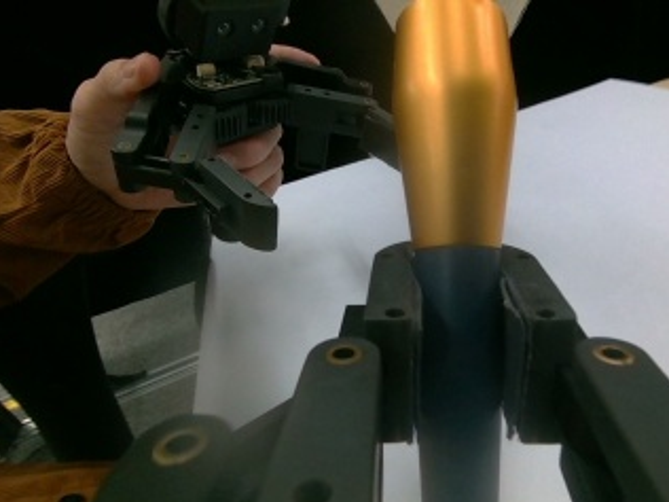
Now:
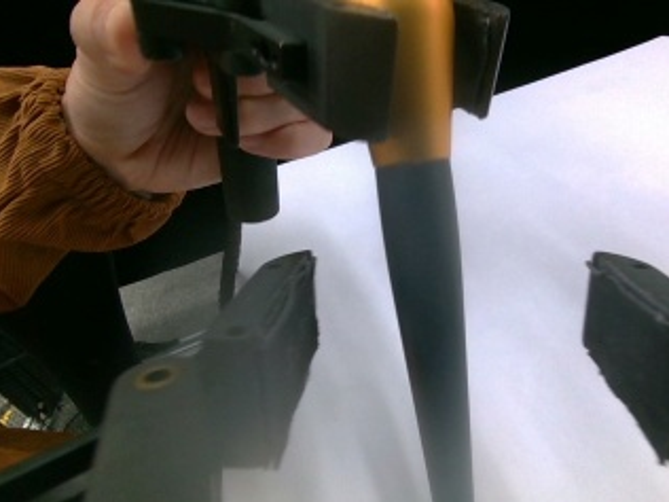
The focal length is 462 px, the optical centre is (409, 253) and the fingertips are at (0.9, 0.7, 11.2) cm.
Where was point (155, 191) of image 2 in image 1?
[136, 208]
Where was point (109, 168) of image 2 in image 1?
[100, 188]
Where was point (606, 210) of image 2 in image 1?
[551, 235]
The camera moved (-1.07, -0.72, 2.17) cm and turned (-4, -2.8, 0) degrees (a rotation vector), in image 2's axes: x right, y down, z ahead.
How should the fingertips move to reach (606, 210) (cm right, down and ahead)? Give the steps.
Match in image 1: (551, 235)
Lens distortion: small
Corrected for the turn = (551, 235) rotated by (4, 2.8, 0) degrees = (577, 202)
Parallax in x = 577 - 606 = -29 px
Pixels from centre = 577 - 409 = 168 px
Depth = (focal length * move right - pixels from centre * move ahead) / parallax = (462 * (-1.07) - 168 * 2.17) / (-29) = (-494.34 - 364.56) / (-29) = -858.9 / (-29) = 29.6 cm
Right of the camera = (x - centre x) * depth / focal length = (606 - 409) * 29.6 / 462 = 12.6 cm
Down from the camera = (y - centre y) * depth / focal length = (210 - 253) * 29.6 / 462 = -2.8 cm
Offset = (right, down, depth) - fingertips = (12.6, -2.8, 29.6) - (0.9, 0.7, 11.2) = (11.7, -3.5, 18.4) cm
If I closed now, would that point be between the fingertips? no
